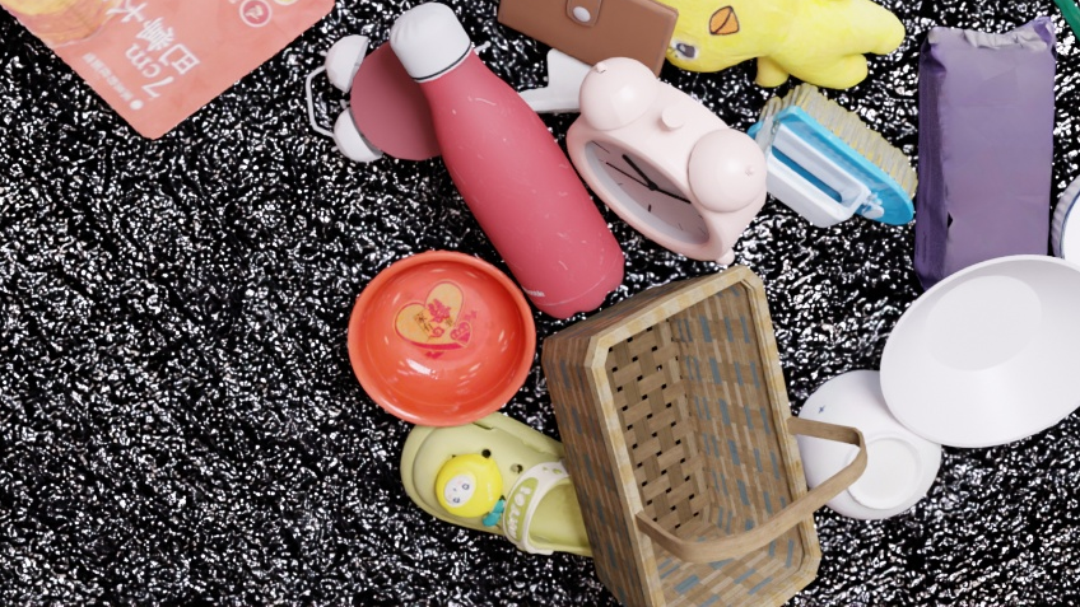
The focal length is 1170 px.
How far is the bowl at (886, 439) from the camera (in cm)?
88.6
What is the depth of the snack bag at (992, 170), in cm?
85.2
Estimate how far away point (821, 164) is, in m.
0.80
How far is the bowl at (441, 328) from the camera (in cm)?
84.0
